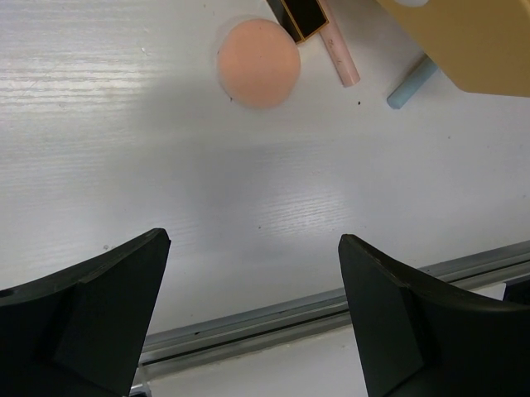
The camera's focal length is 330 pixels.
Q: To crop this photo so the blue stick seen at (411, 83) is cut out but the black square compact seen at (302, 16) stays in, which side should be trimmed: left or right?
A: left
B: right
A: B
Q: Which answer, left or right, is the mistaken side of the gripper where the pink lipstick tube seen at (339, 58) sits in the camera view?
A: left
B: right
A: A
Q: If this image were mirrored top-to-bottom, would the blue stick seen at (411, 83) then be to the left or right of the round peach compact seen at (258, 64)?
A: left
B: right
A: B
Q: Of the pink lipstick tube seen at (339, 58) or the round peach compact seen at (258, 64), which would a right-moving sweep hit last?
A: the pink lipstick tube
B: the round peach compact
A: A
